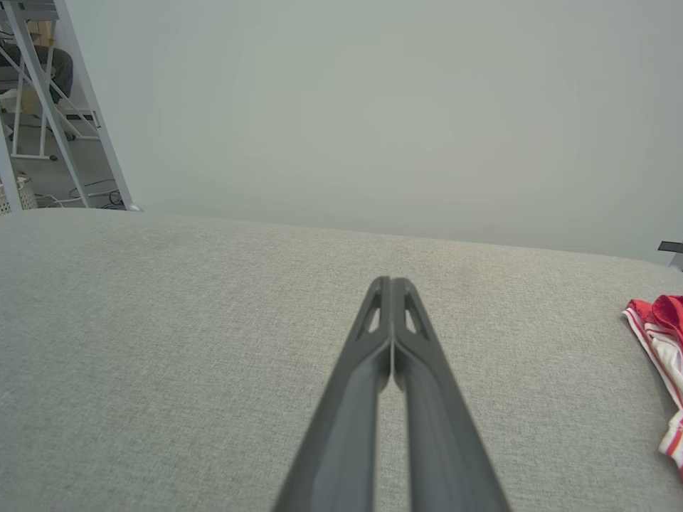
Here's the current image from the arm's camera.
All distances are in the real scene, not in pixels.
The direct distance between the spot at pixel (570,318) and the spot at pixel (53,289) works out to 518 mm.
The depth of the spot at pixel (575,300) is 338 mm.
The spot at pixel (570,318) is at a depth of 314 mm.
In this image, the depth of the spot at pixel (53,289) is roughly 377 mm.
